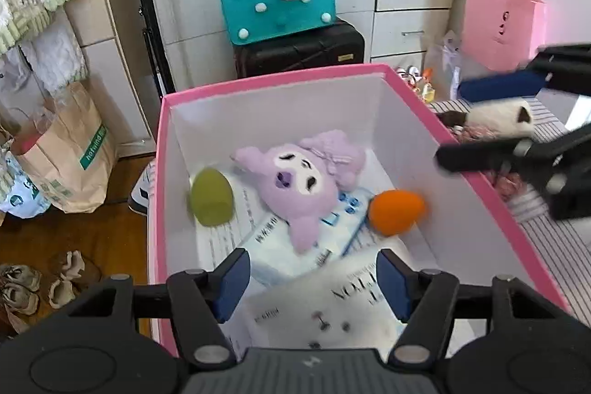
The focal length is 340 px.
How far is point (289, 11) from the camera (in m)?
0.81
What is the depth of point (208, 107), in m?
0.28
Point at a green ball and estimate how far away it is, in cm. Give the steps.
Location: (212, 198)
Edge pixels: (204, 169), (217, 225)
Apparent size = √((217 - 204)² + (225 - 169)²) = 57 px
Actual size ≈ 5.4 cm
Depth = focal length × actual size / apparent size = 340 × 5.4 / 57 = 32.2 cm
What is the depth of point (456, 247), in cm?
24.5
